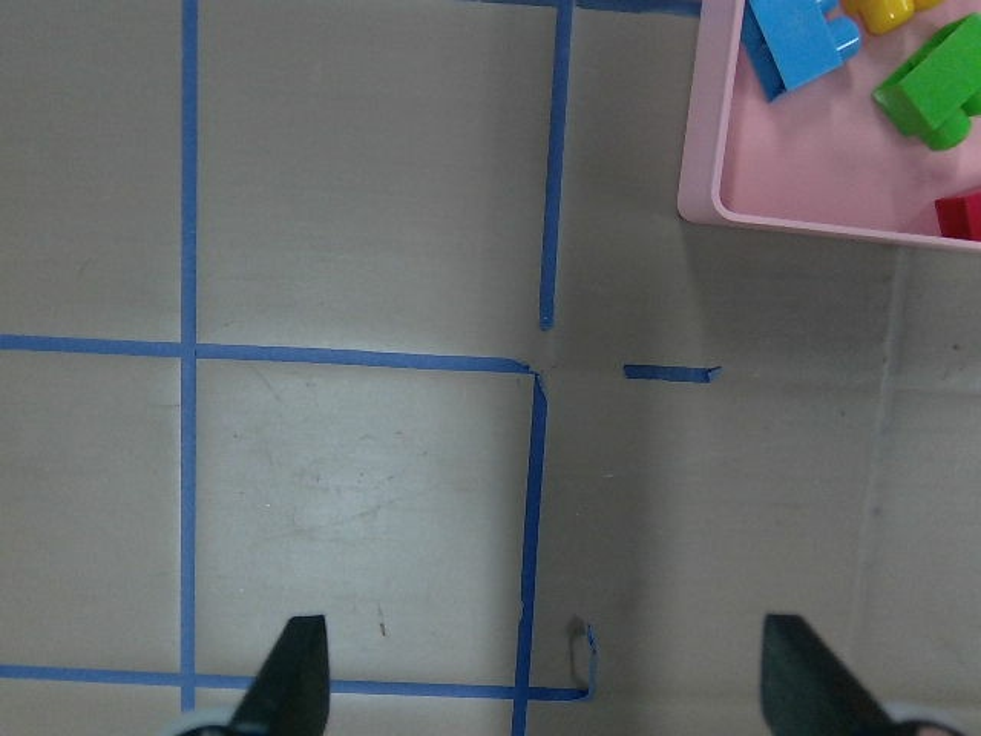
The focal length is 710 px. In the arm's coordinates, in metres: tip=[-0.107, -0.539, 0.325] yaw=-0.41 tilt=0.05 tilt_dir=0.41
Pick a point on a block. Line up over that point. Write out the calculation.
Block: at (791, 45)
Spot straight below the gripper: (501, 416)
Gap right in the image ≈ 0.179 m
Gap up in the image ≈ 0.230 m
Image right, in the arm's axes = (cos(yaw), sin(yaw)) = (cos(-0.41), sin(-0.41)) = (0.917, -0.399)
Image up, in the arm's axes = (-sin(yaw), cos(yaw)) = (0.399, 0.917)
Move = gap right * image right + gap up * image up = 0.179 * (0.917, -0.399) + 0.230 * (0.399, 0.917) = (0.256, 0.139) m
Goal = tip + move = (-0.107, -0.539) + (0.256, 0.139) = (0.149, -0.400) m
Distance to move = sqrt(0.256^2 + 0.139^2) = 0.291 m
Lined up before the move (within 0.02 m)? 0.291 >= 0.02, so no
